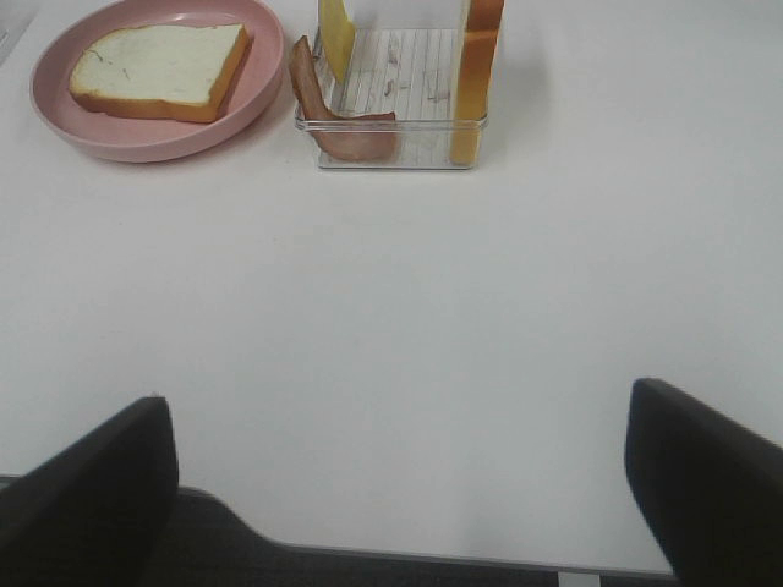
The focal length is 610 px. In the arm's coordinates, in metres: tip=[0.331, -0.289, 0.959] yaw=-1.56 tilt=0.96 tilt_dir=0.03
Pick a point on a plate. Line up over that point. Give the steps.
Plate: pixel (107, 137)
Going straight down, the gripper lands at: (388, 586)
Error right in the picture ≈ -0.217 m
Error up in the picture ≈ 0.313 m
Picture right, in the arm's axes = (cos(yaw), sin(yaw)) = (cos(-1.56), sin(-1.56)) = (0.011, -1.000)
Picture up, in the arm's axes = (-sin(yaw), cos(yaw)) = (1.000, 0.011)
Move = error right × picture right + error up × picture up = -0.217 × (0.011, -1.000) + 0.313 × (1.000, 0.011) = (0.311, 0.220) m
Goal = tip + move = (0.331, -0.289) + (0.311, 0.220) = (0.642, -0.069) m
Length of the move = √(0.311² + 0.220²) = 0.381 m
Lined up before moving (within 0.02 m)? 0.381 ≥ 0.02, so no
